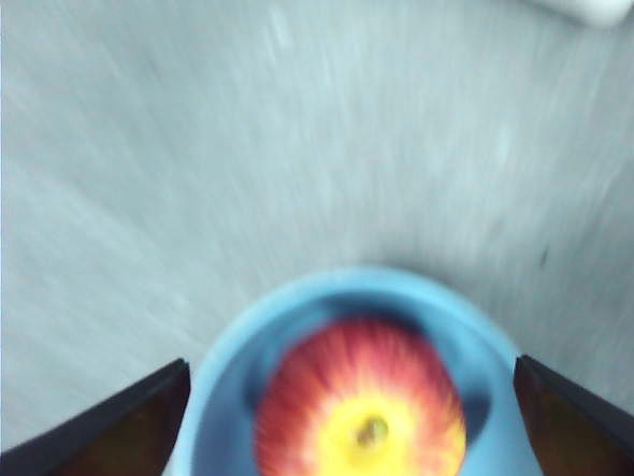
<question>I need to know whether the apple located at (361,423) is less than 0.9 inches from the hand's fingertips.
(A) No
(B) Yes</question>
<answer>A</answer>
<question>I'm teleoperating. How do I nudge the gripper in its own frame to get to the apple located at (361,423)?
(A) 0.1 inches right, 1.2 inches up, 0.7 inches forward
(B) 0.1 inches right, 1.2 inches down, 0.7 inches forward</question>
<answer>B</answer>
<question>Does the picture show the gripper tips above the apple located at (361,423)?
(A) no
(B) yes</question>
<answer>B</answer>
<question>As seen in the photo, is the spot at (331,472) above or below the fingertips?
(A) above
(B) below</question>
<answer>B</answer>
